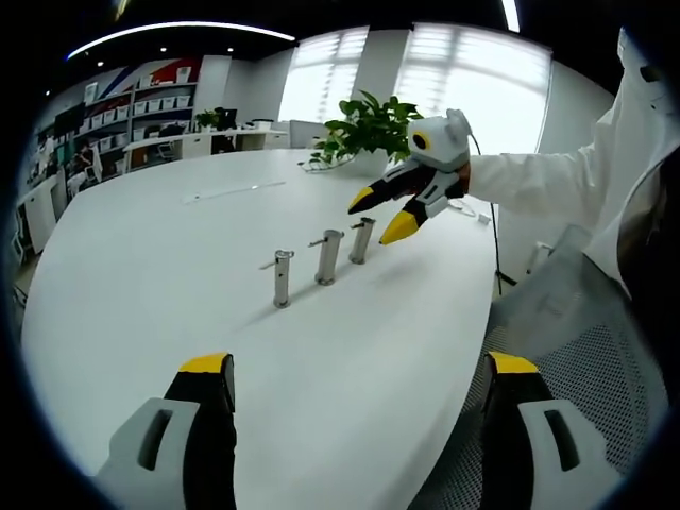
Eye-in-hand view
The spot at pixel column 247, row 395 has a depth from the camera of 14cm.
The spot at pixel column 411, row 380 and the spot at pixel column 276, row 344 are 13cm apart.
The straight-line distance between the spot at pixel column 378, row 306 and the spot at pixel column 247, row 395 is 17cm.
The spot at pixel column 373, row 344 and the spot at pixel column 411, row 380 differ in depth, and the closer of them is the spot at pixel column 411, row 380.
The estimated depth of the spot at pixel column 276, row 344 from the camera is 19cm.
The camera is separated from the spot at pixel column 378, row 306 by 26cm.
